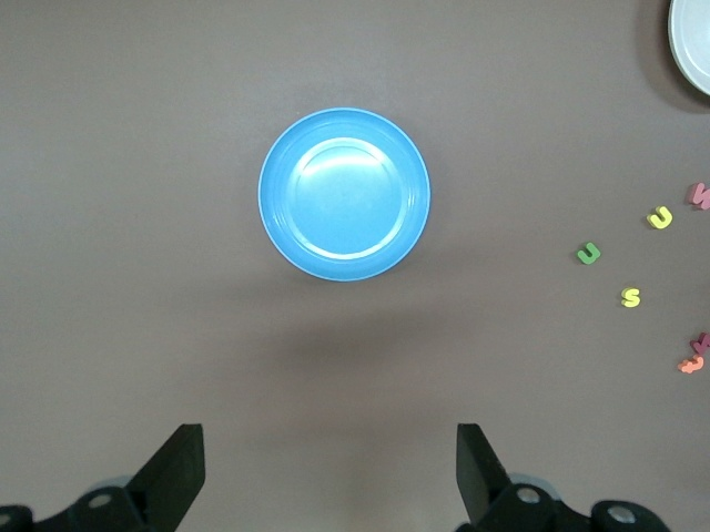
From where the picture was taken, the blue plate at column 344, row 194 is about 510 millimetres away.
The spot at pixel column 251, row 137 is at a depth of 499 millimetres.
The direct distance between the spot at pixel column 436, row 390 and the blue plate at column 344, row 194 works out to 284 millimetres.
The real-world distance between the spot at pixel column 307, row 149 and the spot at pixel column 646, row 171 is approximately 415 millimetres.
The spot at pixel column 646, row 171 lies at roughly 526 millimetres from the camera.
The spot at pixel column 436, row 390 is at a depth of 570 millimetres.
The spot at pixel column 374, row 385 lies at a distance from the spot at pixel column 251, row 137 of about 344 millimetres.
